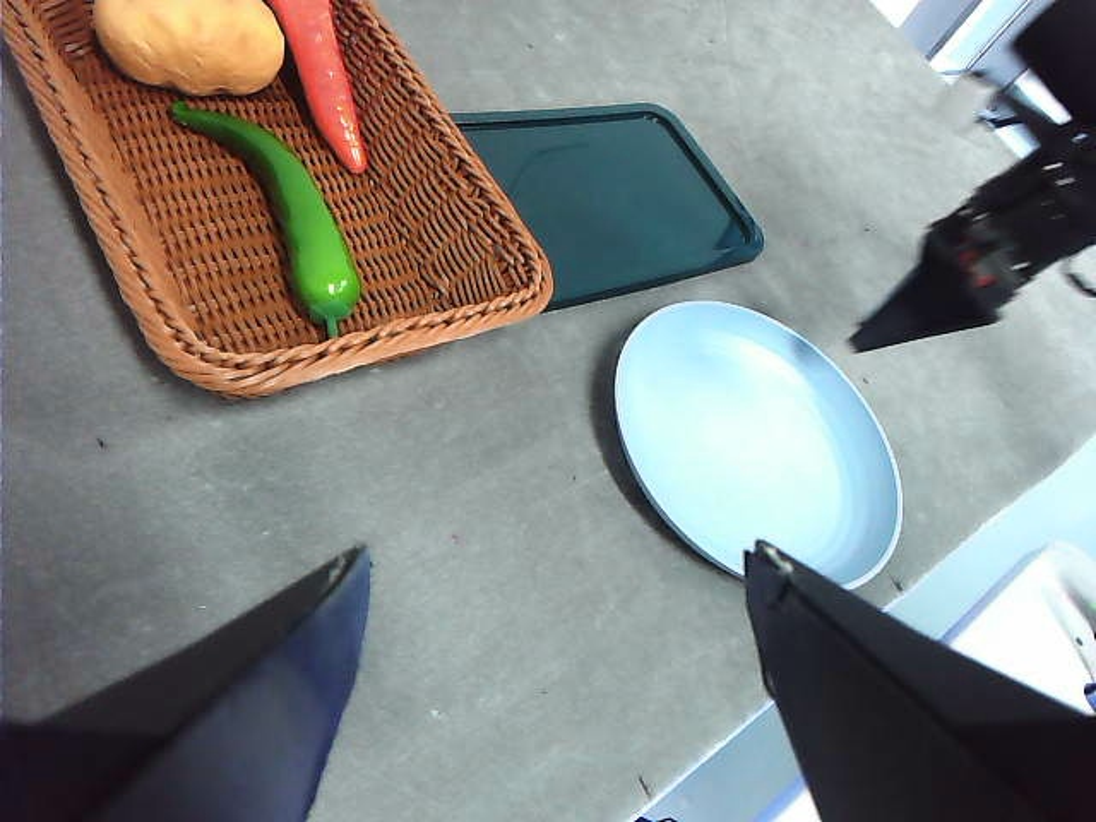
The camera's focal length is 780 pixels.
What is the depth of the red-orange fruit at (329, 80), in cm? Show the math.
Actual span ≈ 2.5 cm
Edge pixels: (304, 90), (346, 75)
Apparent span = √((346 − 304)² + (90 − 75)²) = 45 px
Distance from the camera = focal length × actual span ÷ apparent span = 780 × 2.5 ÷ 45 = 43.3 cm
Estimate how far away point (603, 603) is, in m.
0.39
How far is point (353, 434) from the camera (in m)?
0.38
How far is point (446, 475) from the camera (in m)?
0.39
